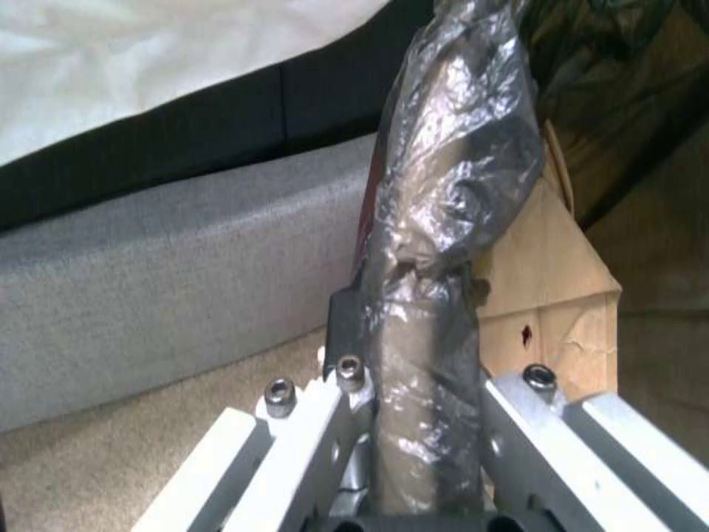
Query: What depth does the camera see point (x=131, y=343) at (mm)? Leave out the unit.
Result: 344
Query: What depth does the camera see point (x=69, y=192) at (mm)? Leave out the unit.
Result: 271
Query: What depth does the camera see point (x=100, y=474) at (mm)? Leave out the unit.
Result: 357
